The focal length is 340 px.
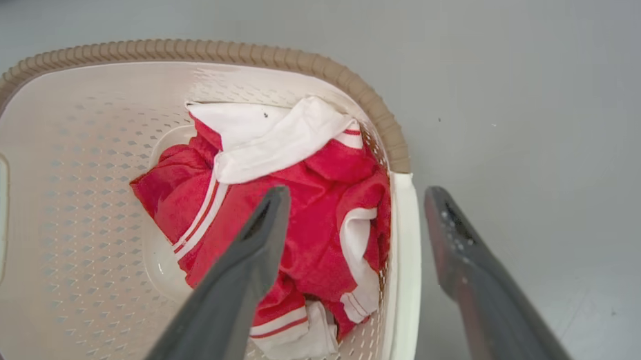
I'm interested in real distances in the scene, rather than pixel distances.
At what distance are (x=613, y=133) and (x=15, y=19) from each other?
69.3 centimetres

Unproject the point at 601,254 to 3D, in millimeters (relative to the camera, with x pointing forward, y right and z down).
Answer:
(261, 234, 63)

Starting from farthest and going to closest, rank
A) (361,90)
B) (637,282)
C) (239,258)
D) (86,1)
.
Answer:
(86,1) → (637,282) → (361,90) → (239,258)

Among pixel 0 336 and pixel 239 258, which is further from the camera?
pixel 0 336

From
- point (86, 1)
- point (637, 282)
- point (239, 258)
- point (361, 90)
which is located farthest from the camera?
point (86, 1)

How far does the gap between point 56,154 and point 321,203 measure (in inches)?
9.38

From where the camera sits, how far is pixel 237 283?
82 mm

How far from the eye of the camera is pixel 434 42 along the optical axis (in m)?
0.31

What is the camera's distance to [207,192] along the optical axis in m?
0.34

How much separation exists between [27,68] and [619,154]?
18.23 inches

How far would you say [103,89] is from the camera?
0.960 ft

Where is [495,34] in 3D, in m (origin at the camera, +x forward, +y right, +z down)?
(0.297, 0.160, -0.134)

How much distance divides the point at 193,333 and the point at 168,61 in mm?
206

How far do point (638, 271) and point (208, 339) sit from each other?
13.44 inches

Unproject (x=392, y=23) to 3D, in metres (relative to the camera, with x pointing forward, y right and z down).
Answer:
(0.325, 0.070, -0.152)

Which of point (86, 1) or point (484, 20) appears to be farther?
point (86, 1)

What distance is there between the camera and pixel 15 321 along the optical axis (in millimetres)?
283

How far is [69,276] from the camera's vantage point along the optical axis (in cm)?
32.7

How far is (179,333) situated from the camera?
6.8 cm

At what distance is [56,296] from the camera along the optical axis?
31.3 centimetres

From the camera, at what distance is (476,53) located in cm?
30.2

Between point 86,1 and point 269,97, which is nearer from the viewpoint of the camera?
point 269,97

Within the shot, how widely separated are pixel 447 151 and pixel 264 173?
166mm
